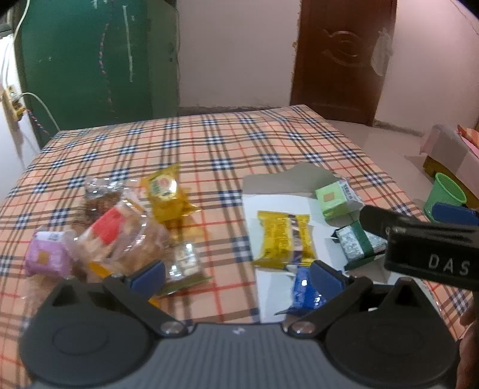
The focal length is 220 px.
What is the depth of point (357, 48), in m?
1.234
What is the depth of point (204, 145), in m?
0.446
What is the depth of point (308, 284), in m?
0.199
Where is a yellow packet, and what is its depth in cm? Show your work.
Position in the image: (286, 239)
Endpoints: (263, 239), (312, 243)
Size in the image = √((312 - 263)² + (243 - 239)²) = 49 px
Real size ≈ 5.7 cm
Depth = focal length · real size / size in the image = 220 · 5.7 / 49 = 25.6 cm
